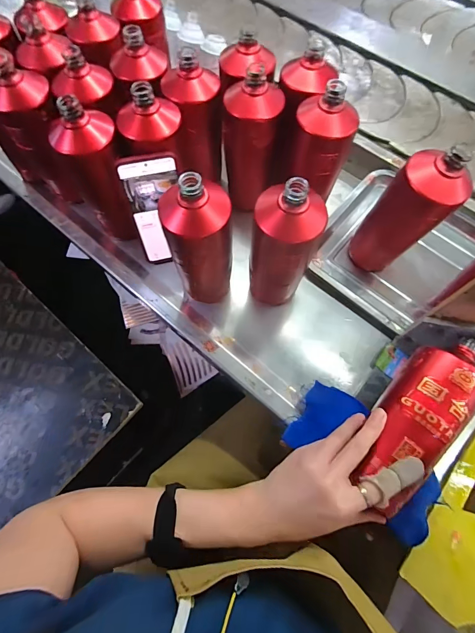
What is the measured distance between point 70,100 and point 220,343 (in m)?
0.35

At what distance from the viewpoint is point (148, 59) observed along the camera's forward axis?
467 millimetres

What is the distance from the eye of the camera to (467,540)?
0.40 meters

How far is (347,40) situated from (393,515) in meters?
0.90

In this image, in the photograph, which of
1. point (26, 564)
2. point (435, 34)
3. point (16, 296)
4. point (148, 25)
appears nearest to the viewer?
point (26, 564)

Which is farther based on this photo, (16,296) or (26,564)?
(16,296)

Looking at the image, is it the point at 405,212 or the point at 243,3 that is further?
the point at 243,3

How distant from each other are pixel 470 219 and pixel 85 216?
2.152 ft

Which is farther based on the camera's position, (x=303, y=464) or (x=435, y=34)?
(x=435, y=34)

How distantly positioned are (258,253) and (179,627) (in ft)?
1.15

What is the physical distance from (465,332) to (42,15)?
738 mm

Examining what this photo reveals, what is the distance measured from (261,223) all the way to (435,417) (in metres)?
0.27

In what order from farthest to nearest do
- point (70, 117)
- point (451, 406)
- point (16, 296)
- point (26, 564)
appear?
point (16, 296) → point (70, 117) → point (451, 406) → point (26, 564)

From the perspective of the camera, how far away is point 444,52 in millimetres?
724

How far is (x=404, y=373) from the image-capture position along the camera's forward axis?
383 millimetres

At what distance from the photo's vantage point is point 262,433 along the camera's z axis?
607 millimetres

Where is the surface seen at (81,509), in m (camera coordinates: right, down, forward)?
(-0.159, 0.196, 0.338)

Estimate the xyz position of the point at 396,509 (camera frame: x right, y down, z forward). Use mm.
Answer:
(166, 201, 346)

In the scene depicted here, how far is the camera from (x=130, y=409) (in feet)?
1.91

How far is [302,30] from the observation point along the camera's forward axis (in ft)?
2.40

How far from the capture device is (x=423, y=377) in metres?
0.36

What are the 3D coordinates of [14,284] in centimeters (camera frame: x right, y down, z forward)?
(-45.2, -6.5, 67.4)

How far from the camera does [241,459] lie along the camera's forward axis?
57.3cm
